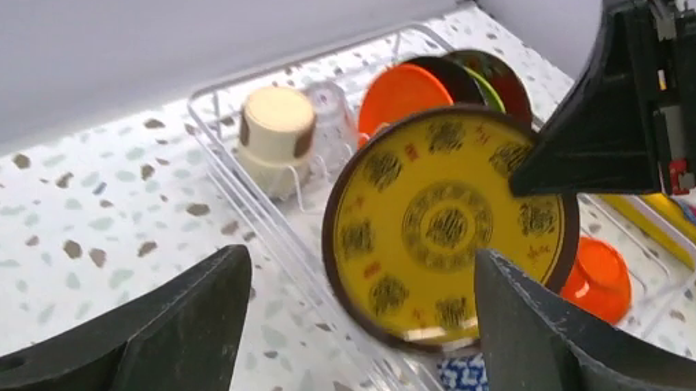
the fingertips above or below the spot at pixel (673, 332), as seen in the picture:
Above.
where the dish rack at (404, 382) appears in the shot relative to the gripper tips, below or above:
Below.
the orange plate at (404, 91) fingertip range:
39.2 cm.
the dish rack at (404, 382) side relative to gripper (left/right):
Right.
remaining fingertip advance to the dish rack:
9.1 cm.
